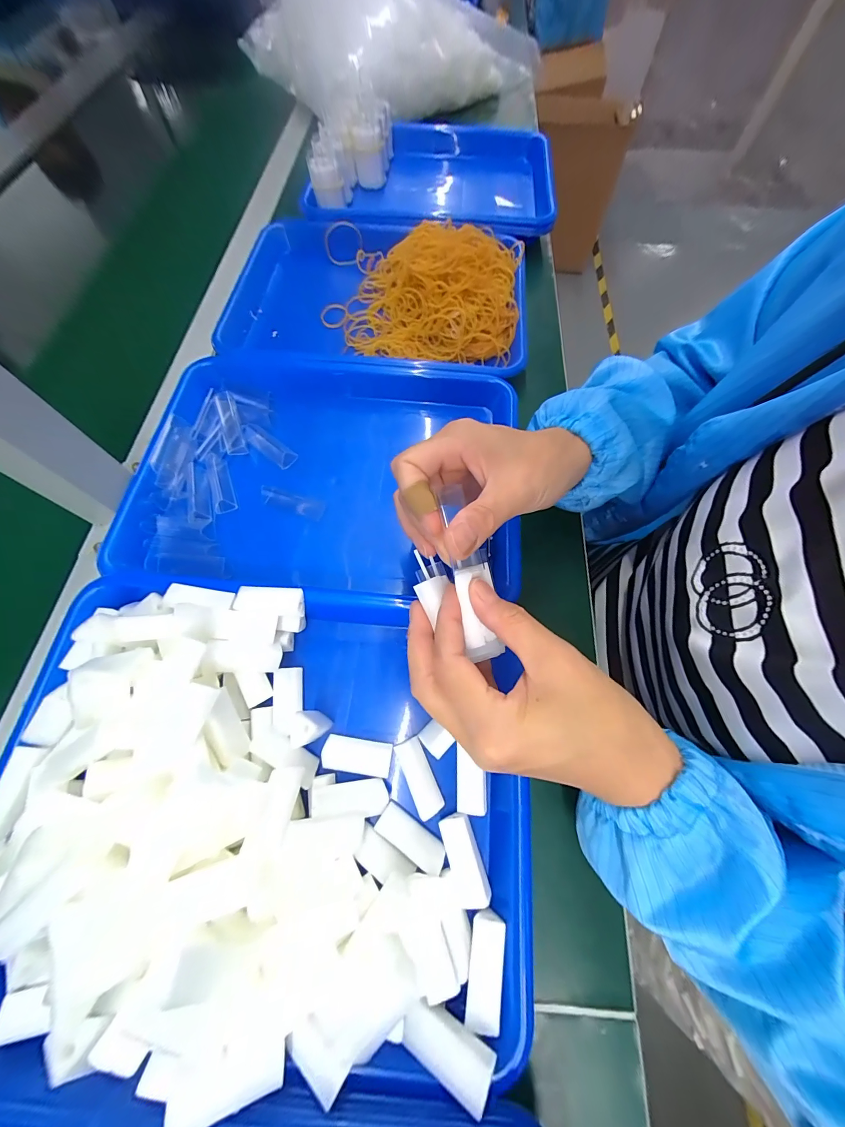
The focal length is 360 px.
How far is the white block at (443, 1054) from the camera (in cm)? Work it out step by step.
Edge pixels: (407, 1012), (488, 1095)
Actual span ≈ 5.8 cm
Apparent span = √((488 - 407)² + (1095 - 1012)²) = 116 px
Depth = focal length × actual span / apparent span = 360 × 5.8 / 116 = 18.0 cm
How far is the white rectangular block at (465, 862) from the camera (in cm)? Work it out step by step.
Edge pixels: (449, 815), (479, 910)
Actual span ≈ 6.1 cm
Apparent span = √((479 - 449)² + (910 - 815)²) = 100 px
Depth = focal length × actual span / apparent span = 360 × 6.1 / 100 = 22.0 cm
